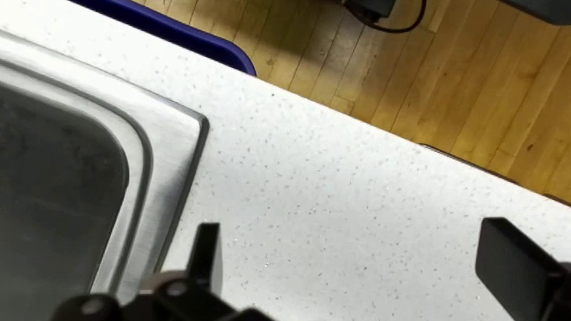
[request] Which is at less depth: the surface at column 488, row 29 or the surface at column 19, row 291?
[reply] surface at column 19, row 291
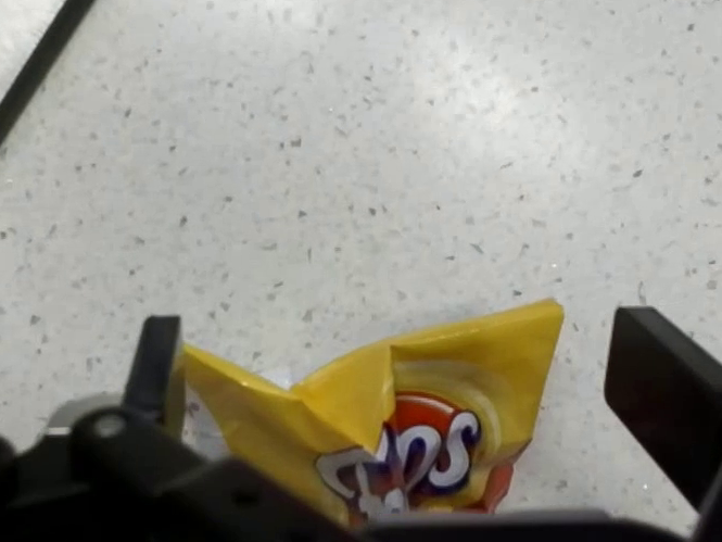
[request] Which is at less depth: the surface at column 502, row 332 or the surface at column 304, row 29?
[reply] surface at column 502, row 332
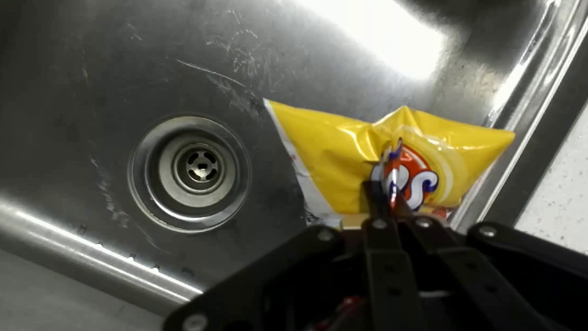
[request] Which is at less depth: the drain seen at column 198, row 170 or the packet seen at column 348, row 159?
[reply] packet
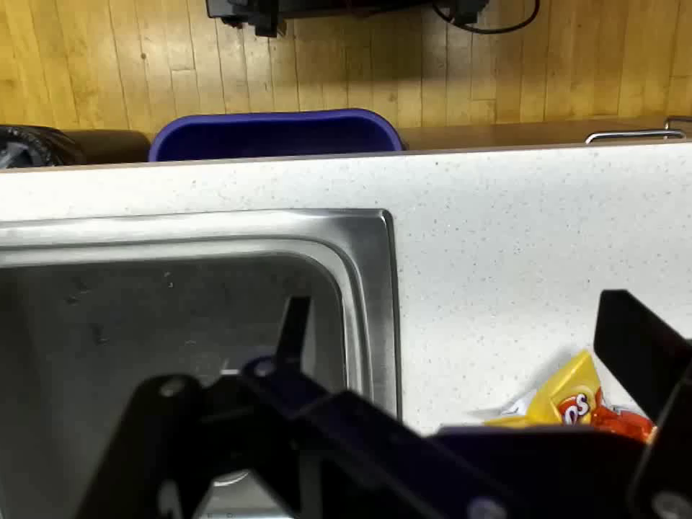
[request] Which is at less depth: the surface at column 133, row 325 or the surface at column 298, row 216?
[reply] surface at column 298, row 216
